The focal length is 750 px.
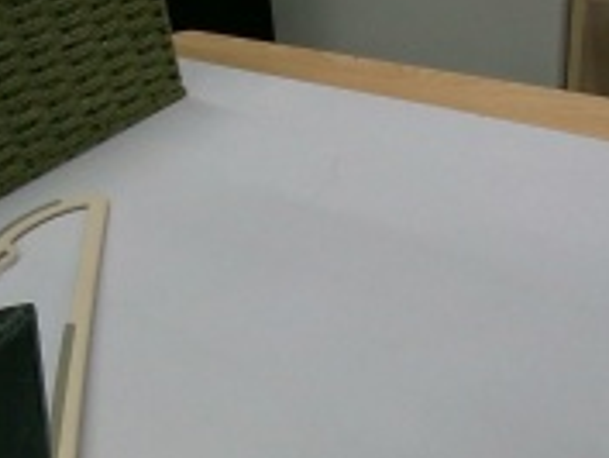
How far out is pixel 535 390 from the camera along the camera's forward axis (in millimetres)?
289

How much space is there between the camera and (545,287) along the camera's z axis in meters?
0.341

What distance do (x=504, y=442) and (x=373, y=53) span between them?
4.986 feet

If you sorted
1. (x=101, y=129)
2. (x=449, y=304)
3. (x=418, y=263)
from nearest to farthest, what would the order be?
1. (x=449, y=304)
2. (x=418, y=263)
3. (x=101, y=129)

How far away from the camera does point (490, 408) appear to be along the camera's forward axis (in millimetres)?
286

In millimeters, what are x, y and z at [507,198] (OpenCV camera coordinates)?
(110, -16, 407)

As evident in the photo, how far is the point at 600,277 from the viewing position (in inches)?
13.44

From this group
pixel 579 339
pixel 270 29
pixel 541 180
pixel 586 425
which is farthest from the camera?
pixel 270 29

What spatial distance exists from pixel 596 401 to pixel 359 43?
4.985 ft

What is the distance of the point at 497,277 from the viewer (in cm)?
35.2

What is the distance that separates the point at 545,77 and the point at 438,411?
1.397 metres

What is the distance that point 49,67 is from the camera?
19.52 inches

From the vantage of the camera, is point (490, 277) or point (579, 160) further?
point (579, 160)

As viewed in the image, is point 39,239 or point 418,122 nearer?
point 39,239

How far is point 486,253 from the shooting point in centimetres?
36.9

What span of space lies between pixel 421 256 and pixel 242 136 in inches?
7.54

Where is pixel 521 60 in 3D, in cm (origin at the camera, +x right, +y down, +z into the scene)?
(44.6, -34.4, 156.5)

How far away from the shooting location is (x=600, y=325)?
1.032ft

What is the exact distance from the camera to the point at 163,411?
1.017 ft

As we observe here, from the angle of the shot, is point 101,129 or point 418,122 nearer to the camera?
point 418,122

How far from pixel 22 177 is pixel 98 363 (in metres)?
0.205

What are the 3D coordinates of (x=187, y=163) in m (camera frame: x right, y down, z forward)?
(-0.076, -0.042, 0.494)

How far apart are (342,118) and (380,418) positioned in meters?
0.271
